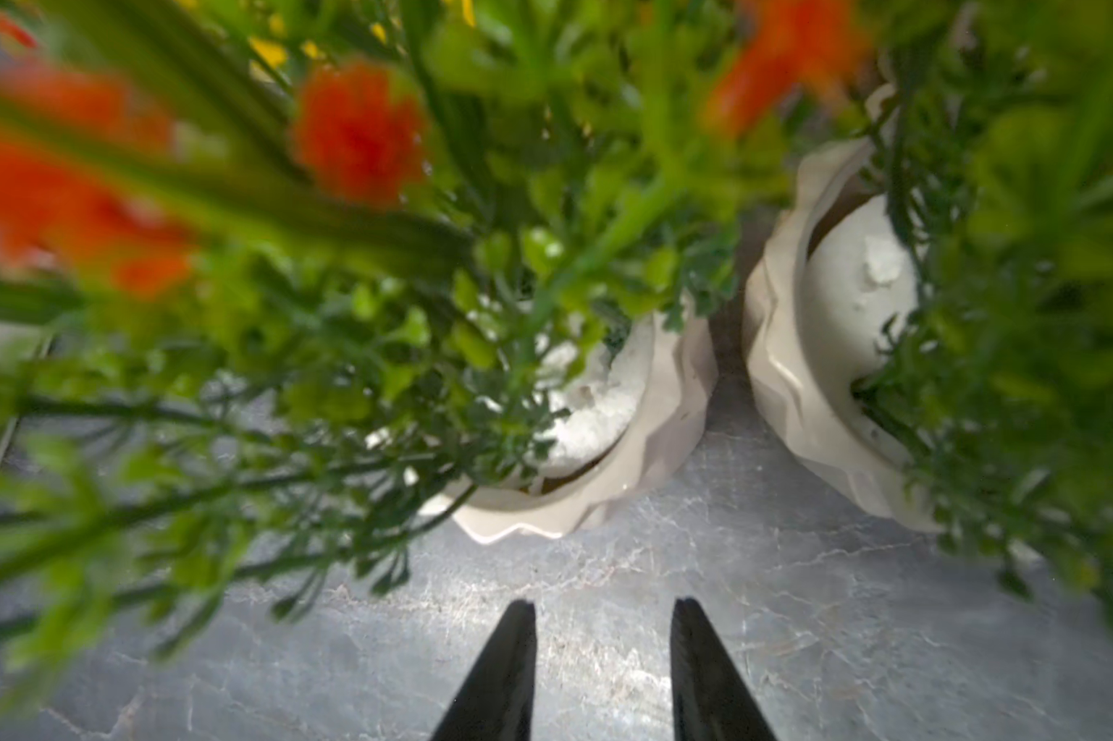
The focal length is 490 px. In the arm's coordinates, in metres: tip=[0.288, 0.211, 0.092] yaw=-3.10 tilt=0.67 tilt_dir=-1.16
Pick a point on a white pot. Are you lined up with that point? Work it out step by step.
White pot: pixel (649, 451)
Going straight down, the gripper lands at: (663, 544)
Offset right in the image ≈ 0.009 m, after correcting for the viewing angle (in raw pixels, the point is left of the landing spot)
Offset up in the image ≈ 0.033 m
Image right, in the arm's axes = (cos(yaw), sin(yaw)) = (cos(-3.10), sin(-3.10)) = (-0.999, -0.042)
Image up, in the arm's axes = (-sin(yaw), cos(yaw)) = (0.042, -0.999)
Move = offset right × image right + offset up × image up = 0.009 × (-0.999, -0.042) + 0.033 × (0.042, -0.999) = (-0.008, -0.033) m
Target = tip + move = (0.288, 0.211) + (-0.008, -0.033) = (0.280, 0.178) m
Distance to move = √((-0.008)² + (-0.033)²) = 0.034 m
Lined up (within 0.02 m)? 0.034 ≥ 0.02, so no
